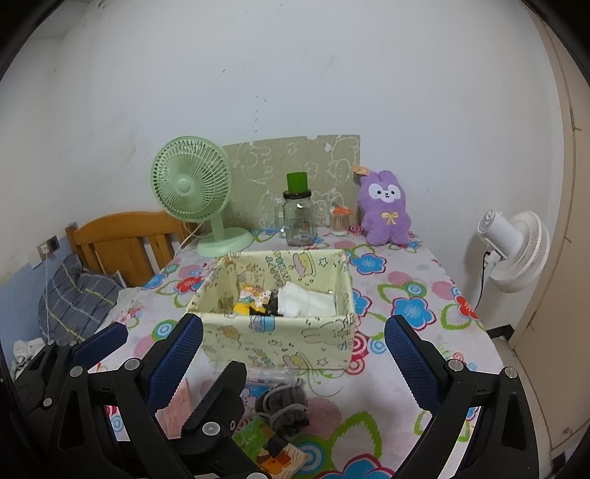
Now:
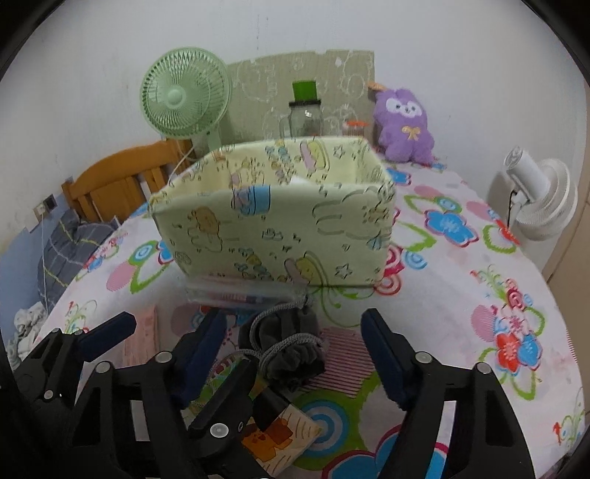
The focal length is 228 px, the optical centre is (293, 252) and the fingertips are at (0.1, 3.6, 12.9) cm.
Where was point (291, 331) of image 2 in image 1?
[288, 402]
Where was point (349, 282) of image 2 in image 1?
[326, 367]
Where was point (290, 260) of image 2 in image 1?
[286, 356]
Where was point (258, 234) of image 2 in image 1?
[265, 342]
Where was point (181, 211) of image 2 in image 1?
[213, 325]
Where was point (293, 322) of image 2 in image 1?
[290, 396]
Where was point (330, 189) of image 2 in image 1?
[312, 321]
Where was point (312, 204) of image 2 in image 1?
[301, 329]
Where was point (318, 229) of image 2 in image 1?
[305, 340]
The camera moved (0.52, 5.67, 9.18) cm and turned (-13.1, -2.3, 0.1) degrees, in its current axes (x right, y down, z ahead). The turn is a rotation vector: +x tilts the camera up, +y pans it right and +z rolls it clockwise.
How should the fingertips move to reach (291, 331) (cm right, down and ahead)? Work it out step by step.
Same point in image 1: (288, 402)
Lens distortion: too large to triangulate
Depth by eye ≈ 13.4 cm
Right of the camera ≈ -0.1 cm
Down from the camera ≈ 4.9 cm
From the fingertips = (right, down, depth) − fingertips = (-0.1, 4.9, 13.4) − (0.1, 3.6, 12.9) = (-0.2, 1.3, 0.5) cm
Between the fingers? maybe
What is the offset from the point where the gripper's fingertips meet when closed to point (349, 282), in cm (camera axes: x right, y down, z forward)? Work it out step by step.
Same point in image 1: (326, 367)
Lens distortion: too large to triangulate
Depth by eye ≈ 18.8 cm
Right of the camera ≈ 4.7 cm
Down from the camera ≈ 2.6 cm
From the fingertips = (right, down, depth) − fingertips = (4.7, 2.6, 18.8) − (0.1, 3.6, 12.9) = (4.6, -1.0, 5.9) cm
Between the fingers? no
